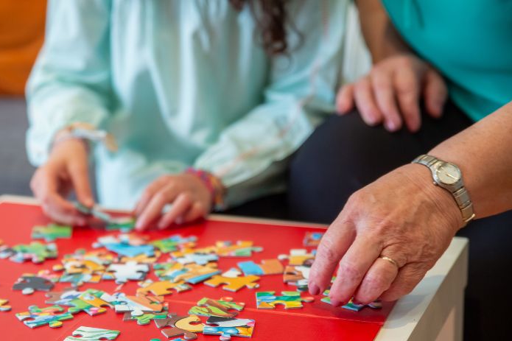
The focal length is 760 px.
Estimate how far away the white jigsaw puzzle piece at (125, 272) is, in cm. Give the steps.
Endpoints: (106, 272), (149, 266)
Physical size ≈ 5.3 cm
Apparent size = √((149 - 106)² + (272 - 266)²) = 43 px
Distance = focal length · physical size / apparent size = 760 · 5.3 / 43 = 93.7 cm
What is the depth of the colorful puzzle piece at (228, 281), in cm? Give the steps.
Endpoints: (203, 283), (260, 277)
Physical size ≈ 6.7 cm
Apparent size = √((260 - 203)² + (283 - 277)²) = 57 px
Distance = focal length · physical size / apparent size = 760 · 6.7 / 57 = 89.3 cm
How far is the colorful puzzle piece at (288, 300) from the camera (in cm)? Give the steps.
Endpoints: (255, 300), (313, 300)
Physical size ≈ 6.4 cm
Apparent size = 313 - 255 = 58 px
Distance = focal length · physical size / apparent size = 760 · 6.4 / 58 = 83.9 cm
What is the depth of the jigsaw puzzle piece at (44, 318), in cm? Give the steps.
Endpoints: (16, 317), (73, 315)
Physical size ≈ 6.1 cm
Apparent size = √((73 - 16)² + (317 - 315)²) = 57 px
Distance = focal length · physical size / apparent size = 760 · 6.1 / 57 = 81.3 cm
